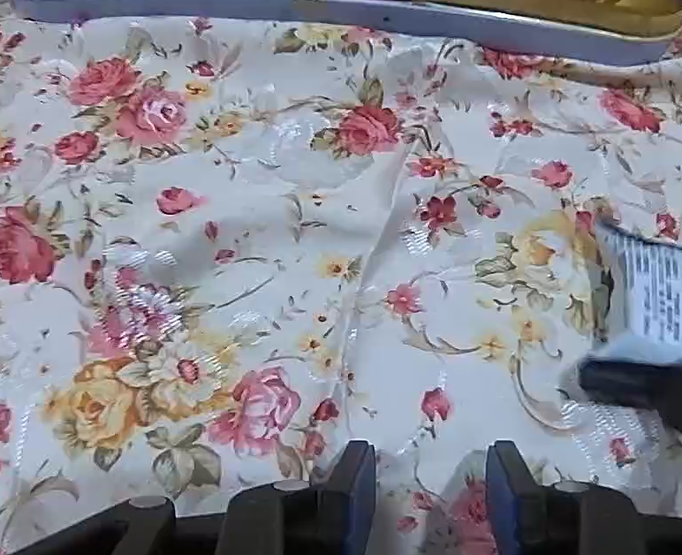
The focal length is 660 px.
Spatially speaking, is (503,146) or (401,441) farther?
(503,146)

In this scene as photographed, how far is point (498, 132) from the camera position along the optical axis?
23.3 cm

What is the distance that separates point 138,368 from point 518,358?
112 mm

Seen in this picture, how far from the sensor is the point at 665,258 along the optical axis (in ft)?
0.594

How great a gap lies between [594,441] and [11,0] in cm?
30.1

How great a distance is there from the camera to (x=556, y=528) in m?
0.095

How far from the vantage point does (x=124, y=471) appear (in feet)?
0.556

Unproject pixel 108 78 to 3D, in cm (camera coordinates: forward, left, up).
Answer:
(24.5, 9.5, 7.9)

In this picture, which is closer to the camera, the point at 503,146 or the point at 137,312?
the point at 137,312

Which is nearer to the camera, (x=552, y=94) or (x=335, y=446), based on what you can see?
(x=335, y=446)

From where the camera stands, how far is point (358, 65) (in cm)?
23.8

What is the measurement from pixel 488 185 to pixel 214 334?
0.104 meters

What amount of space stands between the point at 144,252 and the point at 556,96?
166mm

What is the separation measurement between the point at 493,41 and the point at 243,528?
0.703ft

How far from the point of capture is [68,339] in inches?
7.39

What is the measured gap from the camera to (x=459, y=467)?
0.174 metres

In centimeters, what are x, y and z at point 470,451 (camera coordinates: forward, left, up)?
(17.6, -3.5, -4.8)

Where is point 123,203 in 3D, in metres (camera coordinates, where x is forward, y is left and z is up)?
(0.208, 0.072, 0.024)

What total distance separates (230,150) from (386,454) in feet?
0.381

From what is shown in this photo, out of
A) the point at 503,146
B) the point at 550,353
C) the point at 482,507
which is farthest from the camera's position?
the point at 503,146

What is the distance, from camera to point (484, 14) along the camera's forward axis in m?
0.233

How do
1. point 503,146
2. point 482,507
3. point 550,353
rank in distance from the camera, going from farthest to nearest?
point 503,146 → point 550,353 → point 482,507

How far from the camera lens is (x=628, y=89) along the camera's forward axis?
0.827 ft
